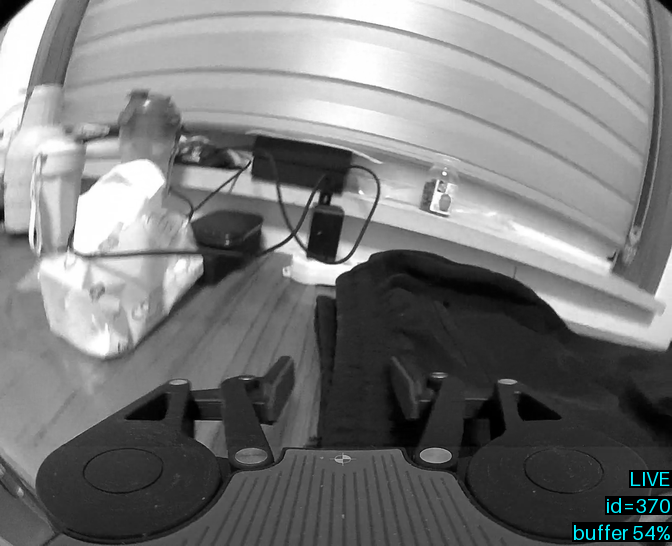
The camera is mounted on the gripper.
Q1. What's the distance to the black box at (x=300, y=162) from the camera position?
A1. Roughly 374 mm

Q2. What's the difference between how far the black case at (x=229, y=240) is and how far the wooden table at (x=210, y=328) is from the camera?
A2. Roughly 72 mm

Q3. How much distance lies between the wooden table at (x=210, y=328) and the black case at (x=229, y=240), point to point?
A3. Roughly 114 mm

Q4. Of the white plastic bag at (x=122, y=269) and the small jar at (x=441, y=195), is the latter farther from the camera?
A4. Yes

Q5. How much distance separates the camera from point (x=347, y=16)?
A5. Roughly 367 mm

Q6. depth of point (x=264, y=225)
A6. Roughly 458 mm

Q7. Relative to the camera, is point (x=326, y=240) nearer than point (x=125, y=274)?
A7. No

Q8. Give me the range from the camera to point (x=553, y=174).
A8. Roughly 451 mm

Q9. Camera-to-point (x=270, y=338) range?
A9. Roughly 271 mm

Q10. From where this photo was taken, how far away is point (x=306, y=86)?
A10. Roughly 424 mm

